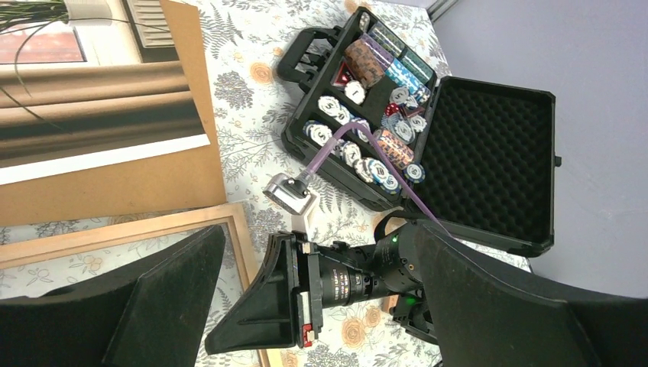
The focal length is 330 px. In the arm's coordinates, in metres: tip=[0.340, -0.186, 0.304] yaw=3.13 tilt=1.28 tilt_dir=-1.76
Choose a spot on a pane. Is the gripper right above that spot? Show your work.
Pane: at (53, 46)
Going straight down, the gripper lands at: (198, 278)
Gap right in the image ≈ -0.194 m
Gap up in the image ≈ 0.245 m
Image right, in the arm's axes = (cos(yaw), sin(yaw)) = (cos(3.13), sin(3.13)) = (-1.000, 0.012)
Image up, in the arm's axes = (-sin(yaw), cos(yaw)) = (-0.012, -1.000)
Move = gap right × image right + gap up × image up = -0.194 × (-1.000, 0.012) + 0.245 × (-0.012, -1.000) = (0.191, -0.247) m
Goal = tip + move = (0.340, -0.186) + (0.191, -0.247) = (0.531, -0.433) m
Distance to move = √(0.191² + (-0.247)²) = 0.312 m
Lined up (within 0.02 m)? 0.312 ≥ 0.02, so no
